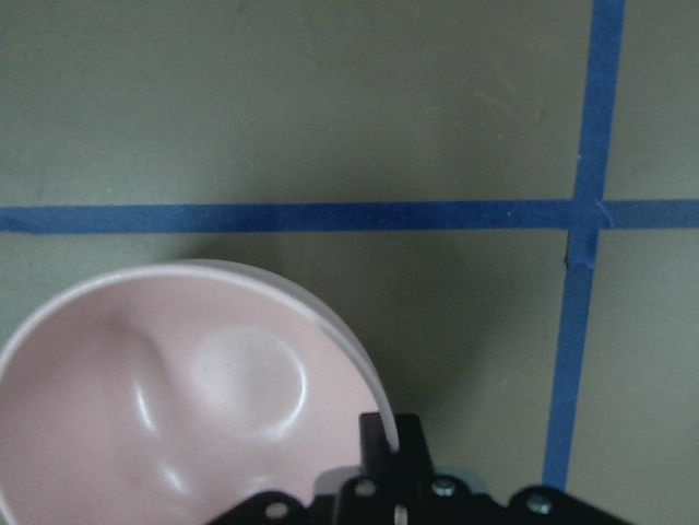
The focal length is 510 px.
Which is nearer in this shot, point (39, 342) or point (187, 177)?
point (39, 342)

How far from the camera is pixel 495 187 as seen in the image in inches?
6.67

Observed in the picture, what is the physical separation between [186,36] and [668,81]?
0.15m

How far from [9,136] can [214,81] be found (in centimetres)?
7.3

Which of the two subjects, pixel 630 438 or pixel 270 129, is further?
pixel 630 438

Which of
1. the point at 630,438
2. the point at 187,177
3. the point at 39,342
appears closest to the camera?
the point at 39,342

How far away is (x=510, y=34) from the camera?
0.16m

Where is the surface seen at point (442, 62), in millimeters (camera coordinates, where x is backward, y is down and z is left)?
(-159, -63, -29)

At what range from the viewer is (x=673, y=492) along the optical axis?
20.0cm

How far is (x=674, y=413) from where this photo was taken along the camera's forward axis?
0.626ft

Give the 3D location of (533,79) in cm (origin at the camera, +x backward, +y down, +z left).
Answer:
(-15.9, -5.8, -5.7)

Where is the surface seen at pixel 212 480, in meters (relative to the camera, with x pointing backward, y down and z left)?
(-0.192, 0.082, 0.052)

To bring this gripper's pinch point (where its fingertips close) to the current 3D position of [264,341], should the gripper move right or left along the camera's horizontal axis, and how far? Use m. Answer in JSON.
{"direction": "left", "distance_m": 0.044}

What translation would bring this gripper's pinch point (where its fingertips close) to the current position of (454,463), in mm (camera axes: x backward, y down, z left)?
(-39, 20, -29)

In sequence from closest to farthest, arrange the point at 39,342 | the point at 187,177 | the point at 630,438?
the point at 39,342 < the point at 187,177 < the point at 630,438

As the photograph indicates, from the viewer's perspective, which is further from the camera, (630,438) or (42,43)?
(630,438)

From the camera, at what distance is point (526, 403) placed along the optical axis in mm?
191

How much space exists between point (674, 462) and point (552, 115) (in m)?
0.14

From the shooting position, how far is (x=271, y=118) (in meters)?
0.17

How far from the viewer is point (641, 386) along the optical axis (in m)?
0.19

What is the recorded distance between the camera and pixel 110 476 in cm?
17.4

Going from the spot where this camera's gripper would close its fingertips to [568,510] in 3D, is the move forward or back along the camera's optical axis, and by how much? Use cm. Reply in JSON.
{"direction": "back", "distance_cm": 5.8}

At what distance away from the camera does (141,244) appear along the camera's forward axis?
0.18 m

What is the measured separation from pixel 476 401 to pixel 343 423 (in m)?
0.05

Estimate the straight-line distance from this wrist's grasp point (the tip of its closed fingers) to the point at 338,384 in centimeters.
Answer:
3.0

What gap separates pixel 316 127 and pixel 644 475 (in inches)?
7.21
